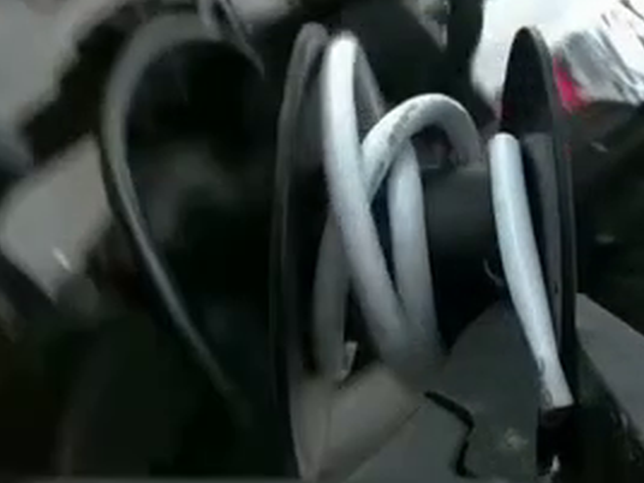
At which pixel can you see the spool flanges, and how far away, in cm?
(527, 188), 10.9 cm

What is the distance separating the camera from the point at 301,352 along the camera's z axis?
0.12 m

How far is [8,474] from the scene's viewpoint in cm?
17.0

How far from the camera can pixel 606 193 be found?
2.365 ft

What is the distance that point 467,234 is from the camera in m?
0.11

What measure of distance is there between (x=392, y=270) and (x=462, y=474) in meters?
0.06

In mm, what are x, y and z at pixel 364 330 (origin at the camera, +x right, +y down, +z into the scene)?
(7, 13, 119)

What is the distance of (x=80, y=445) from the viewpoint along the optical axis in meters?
0.16

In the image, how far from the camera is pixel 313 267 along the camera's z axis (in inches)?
4.74

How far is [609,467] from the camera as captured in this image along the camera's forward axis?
70 millimetres

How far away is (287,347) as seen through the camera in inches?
4.64

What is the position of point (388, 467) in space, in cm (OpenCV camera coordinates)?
(0.5, 1.7, 6.2)

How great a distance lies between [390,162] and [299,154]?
0.048 ft

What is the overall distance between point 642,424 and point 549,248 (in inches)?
1.52
